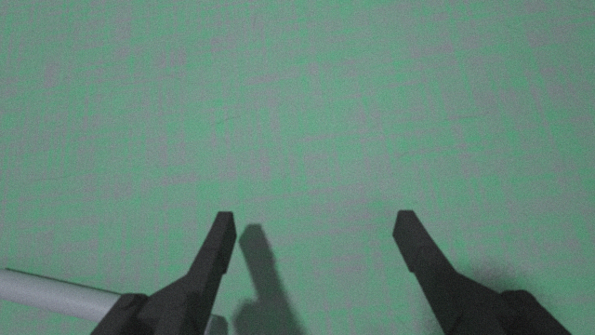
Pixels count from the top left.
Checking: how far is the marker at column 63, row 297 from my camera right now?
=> Approximately 11.1 cm
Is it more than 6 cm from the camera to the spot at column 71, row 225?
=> Yes
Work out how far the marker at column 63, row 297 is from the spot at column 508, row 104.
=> Approximately 23.5 cm
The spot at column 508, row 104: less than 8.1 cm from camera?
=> No
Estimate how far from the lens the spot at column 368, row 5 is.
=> Approximately 14.2 cm
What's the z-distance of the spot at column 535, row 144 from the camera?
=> Approximately 11.8 cm
